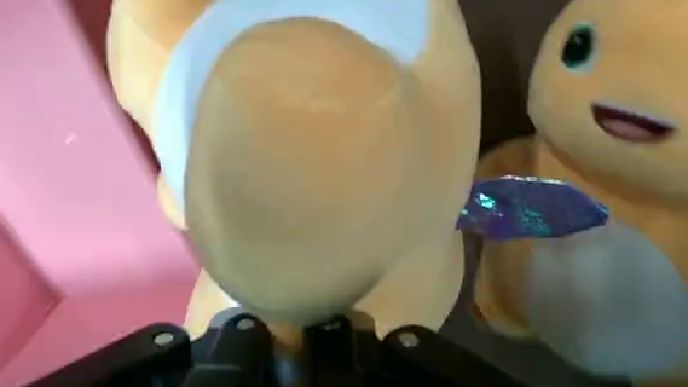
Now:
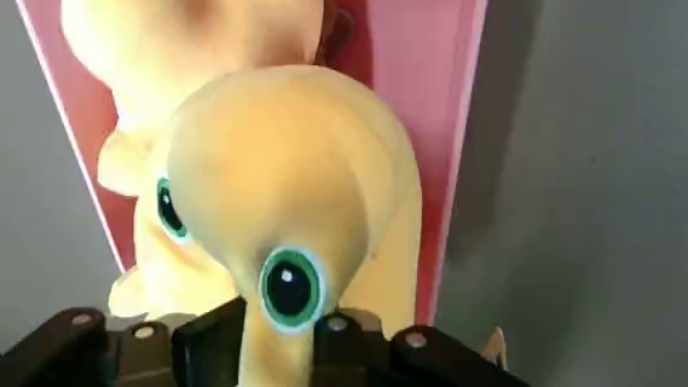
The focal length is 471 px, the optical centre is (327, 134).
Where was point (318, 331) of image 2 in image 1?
on the gripper
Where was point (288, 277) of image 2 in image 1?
moved
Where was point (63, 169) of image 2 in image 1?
out of view
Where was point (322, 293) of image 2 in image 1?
moved
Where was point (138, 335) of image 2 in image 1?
on the gripper
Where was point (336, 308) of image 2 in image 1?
on the gripper
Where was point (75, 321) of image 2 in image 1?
on the gripper
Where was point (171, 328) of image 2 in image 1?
on the gripper
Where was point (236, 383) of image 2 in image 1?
on the gripper
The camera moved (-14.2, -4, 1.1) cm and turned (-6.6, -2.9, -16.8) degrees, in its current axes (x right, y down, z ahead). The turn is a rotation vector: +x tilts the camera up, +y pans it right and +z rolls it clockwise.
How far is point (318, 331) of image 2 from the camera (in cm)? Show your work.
Same point in image 1: it moves with the camera, so can't triangulate
Depth ≈ 10.9 cm
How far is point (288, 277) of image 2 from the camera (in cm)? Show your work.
Same point in image 1: it moved, so can't triangulate
Depth ≈ 11.1 cm
